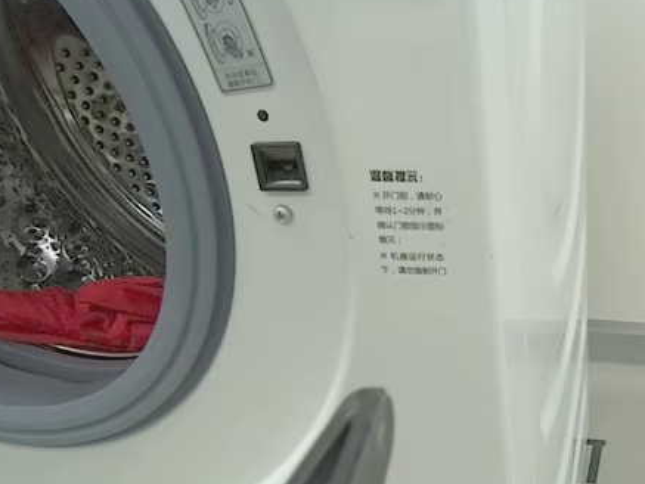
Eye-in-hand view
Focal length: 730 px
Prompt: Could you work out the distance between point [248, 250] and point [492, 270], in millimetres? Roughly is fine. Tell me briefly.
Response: Roughly 111 millimeters in a straight line.

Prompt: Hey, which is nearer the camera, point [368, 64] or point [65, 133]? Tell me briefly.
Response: Point [368, 64], it seems.

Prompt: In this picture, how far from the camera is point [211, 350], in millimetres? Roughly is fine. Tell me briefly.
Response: Looks like 371 millimeters.

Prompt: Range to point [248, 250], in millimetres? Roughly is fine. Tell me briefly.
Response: Maybe 338 millimeters.

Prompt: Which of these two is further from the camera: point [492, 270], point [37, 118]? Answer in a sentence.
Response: Point [37, 118] is the more distant one.

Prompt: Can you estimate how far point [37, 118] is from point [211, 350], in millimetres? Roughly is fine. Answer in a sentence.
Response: I get 462 millimeters.

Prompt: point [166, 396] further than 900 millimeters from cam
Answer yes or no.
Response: no

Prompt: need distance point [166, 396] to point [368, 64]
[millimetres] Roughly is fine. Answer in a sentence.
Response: The distance is about 208 millimeters.

